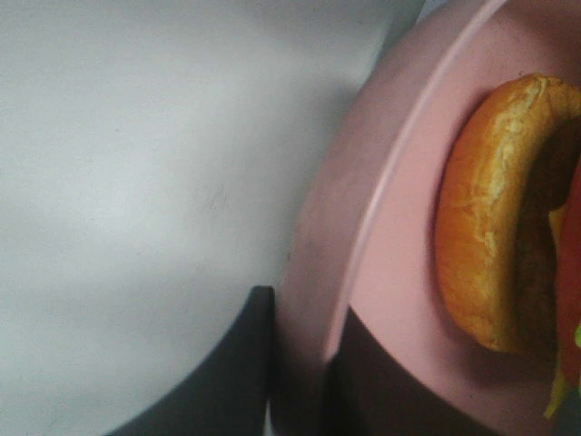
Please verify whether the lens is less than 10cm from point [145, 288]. No
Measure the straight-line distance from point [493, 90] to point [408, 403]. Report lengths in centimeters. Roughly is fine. Approximately 11cm
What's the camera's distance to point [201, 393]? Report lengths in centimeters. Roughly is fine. Approximately 7cm
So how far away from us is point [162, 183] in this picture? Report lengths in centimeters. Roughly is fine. Approximately 21cm
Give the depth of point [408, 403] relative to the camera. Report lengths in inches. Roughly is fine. Approximately 3in
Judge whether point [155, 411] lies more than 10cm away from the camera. No
